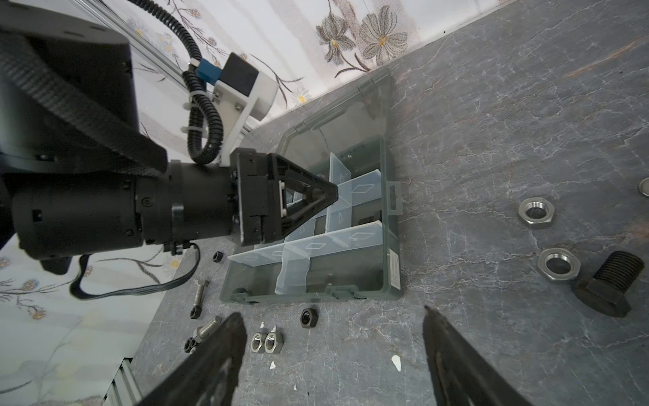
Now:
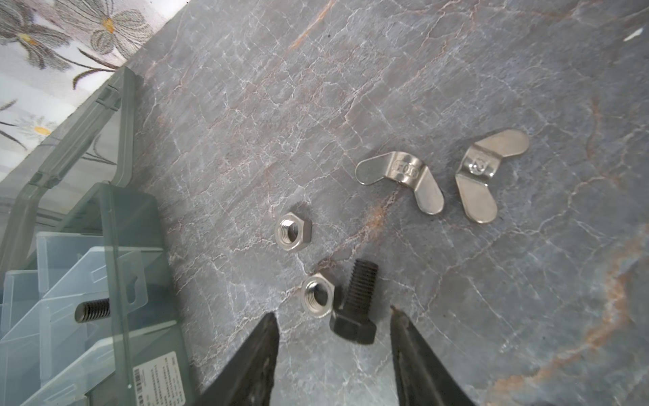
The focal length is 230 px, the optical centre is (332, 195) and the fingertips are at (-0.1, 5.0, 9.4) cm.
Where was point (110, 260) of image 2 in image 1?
[383, 181]
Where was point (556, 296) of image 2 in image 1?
out of view
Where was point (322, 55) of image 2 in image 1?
[607, 87]
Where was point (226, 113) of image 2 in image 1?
[476, 115]
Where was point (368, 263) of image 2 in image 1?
[636, 257]
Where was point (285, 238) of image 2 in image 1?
[527, 214]
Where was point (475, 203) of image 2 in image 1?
out of view
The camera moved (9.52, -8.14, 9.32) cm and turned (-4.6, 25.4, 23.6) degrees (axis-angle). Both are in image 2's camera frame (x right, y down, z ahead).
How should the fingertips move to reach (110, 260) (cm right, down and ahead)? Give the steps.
Match in image 1: (383, 181)
Lens distortion: small
Without the rotation = (383, 181) rotated by (4.6, -25.4, -23.6) degrees = (268, 164)
Shift in x = 268 - 110 = 158 px
Pixels from centre = 268 - 332 = -64 px
Depth = (focal length * move right - pixels from centre * move ahead) / shift = (230 * 9.52 - (-64) * 9.32) / 158 = (2189.6 - (-596.48)) / 158 = 2786.08 / 158 = 17.6 cm
Right of the camera: about -17.2 cm
Down from the camera: about 4.7 cm
From the fingertips = (right, down, depth) - fingertips = (-17.2, 4.7, 17.6) - (-0.1, 5.0, 9.4) = (-17.1, -0.3, 8.2) cm
If I closed now, would that point be between the fingertips? no
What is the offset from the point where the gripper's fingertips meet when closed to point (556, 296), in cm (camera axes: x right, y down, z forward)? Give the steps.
Match in image 1: out of view, so can't triangulate
Depth: about 10.9 cm
Right of the camera: about 10.6 cm
Down from the camera: about 4.6 cm
From the fingertips = (right, down, depth) - fingertips = (10.6, 4.6, 10.9) - (-0.1, 5.0, 9.4) = (10.7, -0.4, 1.5) cm
If I closed now, would that point be between the fingertips? no
